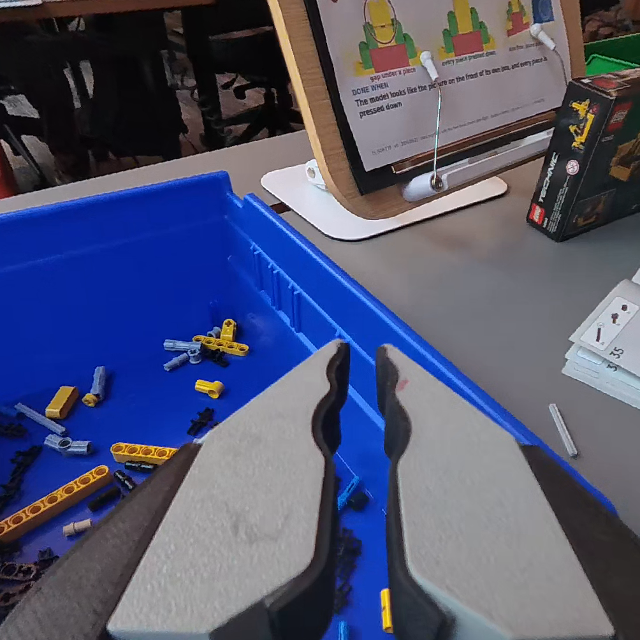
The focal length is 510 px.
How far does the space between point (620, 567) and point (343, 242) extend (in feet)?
1.373

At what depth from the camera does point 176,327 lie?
351 mm

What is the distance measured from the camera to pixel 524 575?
2.55 inches

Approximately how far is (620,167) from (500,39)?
148 millimetres

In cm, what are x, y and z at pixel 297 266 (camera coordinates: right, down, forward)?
(-1.0, -2.6, 26.8)

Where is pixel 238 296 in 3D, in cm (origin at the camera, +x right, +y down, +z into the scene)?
(-5.3, -1.4, 35.7)

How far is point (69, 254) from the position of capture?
30.2cm

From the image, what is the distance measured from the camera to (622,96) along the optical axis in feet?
1.292

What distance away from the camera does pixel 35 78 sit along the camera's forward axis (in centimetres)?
194.7

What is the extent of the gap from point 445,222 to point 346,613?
1.245 ft

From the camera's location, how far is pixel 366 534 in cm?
23.6

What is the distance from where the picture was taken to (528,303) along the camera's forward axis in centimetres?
39.4

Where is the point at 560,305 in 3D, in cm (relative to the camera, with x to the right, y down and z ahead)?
(18.7, -1.0, 38.9)

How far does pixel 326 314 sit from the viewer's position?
252mm

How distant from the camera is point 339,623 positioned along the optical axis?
19.9cm
